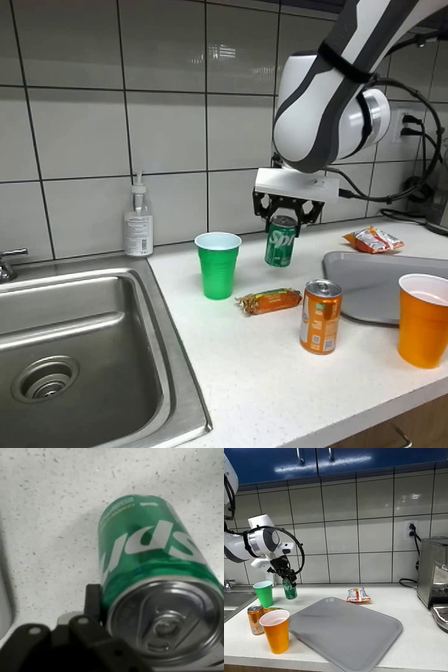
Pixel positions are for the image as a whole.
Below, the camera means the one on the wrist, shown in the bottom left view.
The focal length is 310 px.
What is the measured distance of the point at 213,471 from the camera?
0.828 ft

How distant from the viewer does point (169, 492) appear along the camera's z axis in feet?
0.85

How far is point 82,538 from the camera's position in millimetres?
273

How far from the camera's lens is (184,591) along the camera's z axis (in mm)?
135

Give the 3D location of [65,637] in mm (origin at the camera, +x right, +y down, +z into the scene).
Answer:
(-18, 30, 117)

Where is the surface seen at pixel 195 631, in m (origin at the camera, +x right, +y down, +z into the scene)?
(0.039, 0.034, 0.146)

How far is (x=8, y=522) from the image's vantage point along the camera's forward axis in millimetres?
253

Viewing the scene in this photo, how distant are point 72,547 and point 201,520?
11.9 cm

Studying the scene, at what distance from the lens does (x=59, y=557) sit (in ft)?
0.93

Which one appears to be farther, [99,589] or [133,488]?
[133,488]

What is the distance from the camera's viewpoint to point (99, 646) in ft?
0.32

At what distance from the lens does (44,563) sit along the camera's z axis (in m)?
0.28

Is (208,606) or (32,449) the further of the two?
(32,449)

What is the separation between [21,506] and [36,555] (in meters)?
0.05

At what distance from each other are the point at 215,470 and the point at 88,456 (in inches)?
4.05

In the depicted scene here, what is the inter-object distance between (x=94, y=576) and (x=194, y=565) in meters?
0.17

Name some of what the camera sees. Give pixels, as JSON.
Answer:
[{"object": "green Sprite can", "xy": [153, 538]}]
